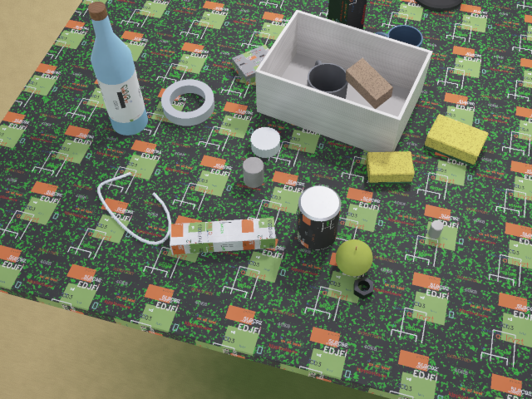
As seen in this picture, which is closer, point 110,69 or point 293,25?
point 110,69

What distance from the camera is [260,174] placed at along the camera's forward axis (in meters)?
1.222

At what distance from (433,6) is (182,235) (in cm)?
84.2

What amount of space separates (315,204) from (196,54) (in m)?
0.554

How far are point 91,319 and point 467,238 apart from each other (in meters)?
1.176

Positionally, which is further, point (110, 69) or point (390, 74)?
point (390, 74)

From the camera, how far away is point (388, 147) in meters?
1.261

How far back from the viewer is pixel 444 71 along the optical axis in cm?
141.9

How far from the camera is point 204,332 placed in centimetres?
108.7

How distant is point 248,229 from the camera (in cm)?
115.9

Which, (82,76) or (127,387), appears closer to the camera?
(82,76)

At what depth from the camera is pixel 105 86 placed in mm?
1210

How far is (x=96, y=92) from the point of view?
4.583 ft

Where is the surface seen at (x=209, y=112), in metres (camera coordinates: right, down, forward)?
(-0.118, -0.183, 1.346)

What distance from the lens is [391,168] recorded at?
1231 mm

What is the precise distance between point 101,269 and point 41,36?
1732 mm

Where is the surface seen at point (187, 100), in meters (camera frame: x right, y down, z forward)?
(-0.170, -0.215, 1.381)
